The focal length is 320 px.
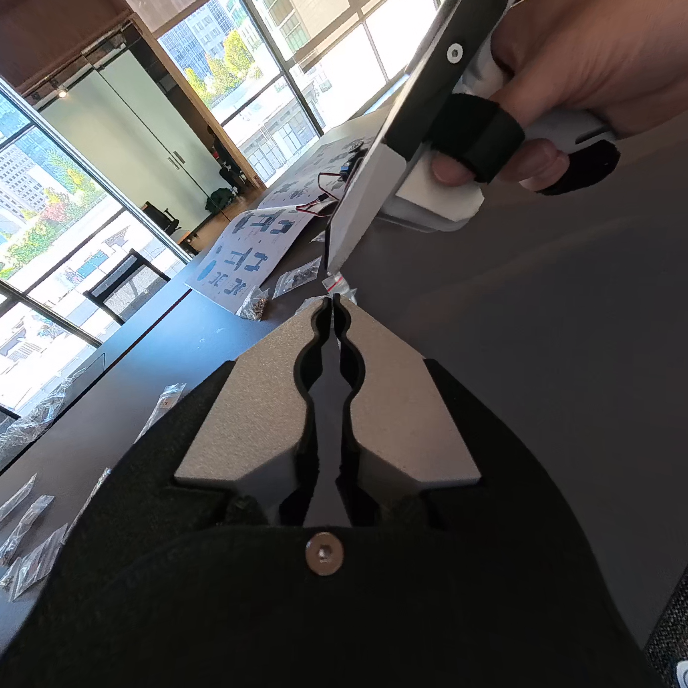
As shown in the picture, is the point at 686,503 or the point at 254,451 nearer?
the point at 254,451

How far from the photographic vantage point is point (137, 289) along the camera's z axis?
86.21 inches

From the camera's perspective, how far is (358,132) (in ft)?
1.935

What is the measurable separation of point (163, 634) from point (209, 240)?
381.5 cm

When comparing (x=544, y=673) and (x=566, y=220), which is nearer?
(x=544, y=673)

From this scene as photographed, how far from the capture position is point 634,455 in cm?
11.9

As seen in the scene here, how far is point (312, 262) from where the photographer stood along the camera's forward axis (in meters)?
0.347

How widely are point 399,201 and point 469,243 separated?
0.336ft

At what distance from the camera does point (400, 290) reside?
0.792 ft

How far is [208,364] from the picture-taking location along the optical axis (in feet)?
1.096

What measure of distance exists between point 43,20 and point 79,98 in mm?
661

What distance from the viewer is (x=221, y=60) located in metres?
2.950

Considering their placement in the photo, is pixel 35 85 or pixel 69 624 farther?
pixel 35 85

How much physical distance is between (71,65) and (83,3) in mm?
401

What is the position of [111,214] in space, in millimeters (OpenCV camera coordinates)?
(-2153, -1201, 2858)

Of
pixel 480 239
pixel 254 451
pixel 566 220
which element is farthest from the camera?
pixel 480 239

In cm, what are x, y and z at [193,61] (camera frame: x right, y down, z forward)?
(-140.7, -264.4, 283.5)

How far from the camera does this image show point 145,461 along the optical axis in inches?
2.69

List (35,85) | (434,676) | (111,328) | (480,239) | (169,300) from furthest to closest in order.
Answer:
(111,328)
(35,85)
(169,300)
(480,239)
(434,676)

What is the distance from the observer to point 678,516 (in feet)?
0.345

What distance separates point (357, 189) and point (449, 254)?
0.383 ft

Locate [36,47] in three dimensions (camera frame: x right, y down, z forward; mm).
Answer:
(-2093, -2021, 2030)

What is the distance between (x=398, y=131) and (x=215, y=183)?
4003 millimetres
